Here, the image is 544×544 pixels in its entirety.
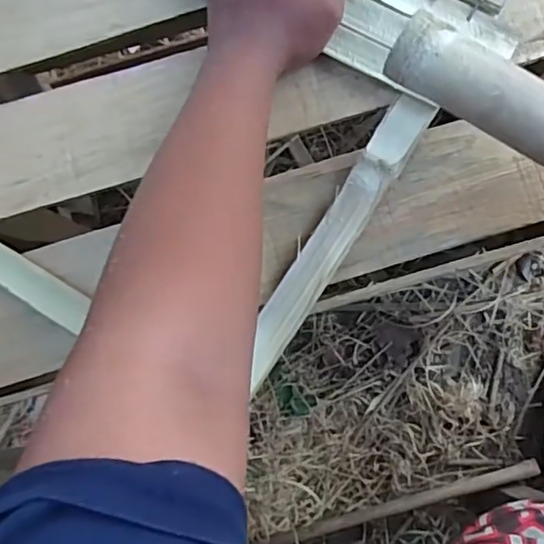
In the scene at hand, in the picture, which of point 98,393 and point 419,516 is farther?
point 419,516

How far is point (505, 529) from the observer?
1.733ft

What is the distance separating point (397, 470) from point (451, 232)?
0.42 m

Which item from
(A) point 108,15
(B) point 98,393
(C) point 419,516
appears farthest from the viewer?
(C) point 419,516

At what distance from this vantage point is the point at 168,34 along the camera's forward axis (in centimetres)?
77.7

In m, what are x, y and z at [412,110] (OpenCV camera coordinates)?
(0.106, -0.121, 0.407)

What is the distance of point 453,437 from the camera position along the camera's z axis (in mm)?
724

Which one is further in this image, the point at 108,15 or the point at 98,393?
the point at 108,15

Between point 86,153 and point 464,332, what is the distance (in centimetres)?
50.0

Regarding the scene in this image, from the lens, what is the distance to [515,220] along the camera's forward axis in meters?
0.41

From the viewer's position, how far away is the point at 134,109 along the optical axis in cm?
45.8

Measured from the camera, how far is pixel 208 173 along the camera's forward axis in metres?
0.31

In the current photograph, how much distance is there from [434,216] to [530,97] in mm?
118

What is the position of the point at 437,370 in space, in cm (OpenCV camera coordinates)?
(21.5, 12.0, 73.6)

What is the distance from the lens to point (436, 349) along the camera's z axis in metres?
0.73

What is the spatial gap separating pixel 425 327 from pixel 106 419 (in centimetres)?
56.4

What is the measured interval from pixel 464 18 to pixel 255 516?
1.891 ft

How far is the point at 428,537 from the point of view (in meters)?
0.73

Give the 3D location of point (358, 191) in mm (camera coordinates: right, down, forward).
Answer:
(65, -61, 411)

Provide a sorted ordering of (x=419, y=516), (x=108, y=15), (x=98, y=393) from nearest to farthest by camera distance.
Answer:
(x=98, y=393) → (x=108, y=15) → (x=419, y=516)

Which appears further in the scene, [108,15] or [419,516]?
[419,516]

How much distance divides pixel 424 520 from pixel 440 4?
60.8cm

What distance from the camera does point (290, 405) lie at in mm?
704
